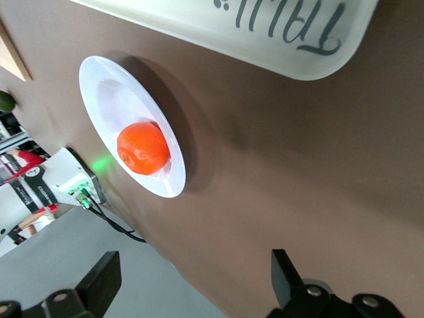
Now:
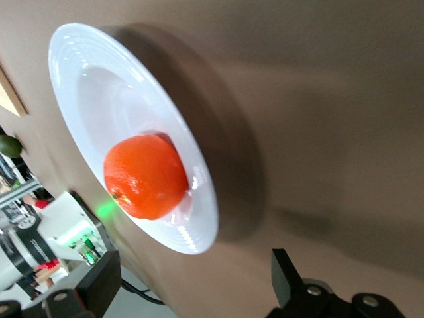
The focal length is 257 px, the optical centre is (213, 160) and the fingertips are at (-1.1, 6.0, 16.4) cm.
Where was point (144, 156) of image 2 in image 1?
[144, 136]
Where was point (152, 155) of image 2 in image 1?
[148, 136]
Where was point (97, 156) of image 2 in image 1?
[108, 132]
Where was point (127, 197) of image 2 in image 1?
[133, 160]
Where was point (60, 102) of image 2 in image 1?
[83, 95]
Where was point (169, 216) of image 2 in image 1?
[157, 173]
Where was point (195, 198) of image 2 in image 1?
[173, 164]
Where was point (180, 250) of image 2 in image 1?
[162, 195]
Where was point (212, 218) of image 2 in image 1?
[182, 176]
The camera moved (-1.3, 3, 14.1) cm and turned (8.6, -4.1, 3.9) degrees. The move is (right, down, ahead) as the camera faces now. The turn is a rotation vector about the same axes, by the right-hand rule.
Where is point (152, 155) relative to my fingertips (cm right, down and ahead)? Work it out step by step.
Same point in image 1: (148, 136)
Lens distortion: small
Corrected for the turn = (148, 136) rotated by (-8.6, 4.1, -3.9) degrees = (167, 179)
Shift in y = 179 − 155 = 24 px
Pixels from centre = 179 − 160 = 19 px
Depth = (focal length × move down − pixels from centre × move ahead) / shift = (257 × 3 − 19 × 14.1) / 24 = (771 − 267.9) / 24 = 503.1 / 24 = 21.0 cm
Right of the camera = (x − centre x) × depth / focal length = (152 − 213) × 21.0 / 257 = -5.0 cm
Down from the camera = (y − centre y) × depth / focal length = (155 − 160) × 21.0 / 257 = -0.4 cm
Offset = (right, down, depth) − fingertips = (-5.0, -0.4, 21.0) − (-1.1, 6.0, 16.4) = (-3.9, -6.4, 4.6) cm
Is that point where the fingertips would close? no
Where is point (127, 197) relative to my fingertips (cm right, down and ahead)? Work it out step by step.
Same point in image 1: (133, 160)
Lens distortion: small
Corrected for the turn = (133, 160) rotated by (-8.6, 4.1, -3.9) degrees = (153, 203)
Shift in x = 153 − 127 = 26 px
Pixels from centre = 153 − 213 = -60 px
Depth = (focal length × move right − pixels from centre × move ahead) / shift = (257 × (-1.3) − (-60) × 14.1) / 26 = (-334.1 − (-846)) / 26 = 511.9 / 26 = 19.7 cm
Right of the camera = (x − centre x) × depth / focal length = (127 − 213) × 19.7 / 257 = -6.6 cm
Down from the camera = (y − centre y) × depth / focal length = (197 − 160) × 19.7 / 257 = 2.8 cm
Offset = (right, down, depth) − fingertips = (-6.6, 2.8, 19.7) − (-1.1, 6.0, 16.4) = (-5.5, -3.2, 3.3) cm
Is that point where the fingertips would close? no
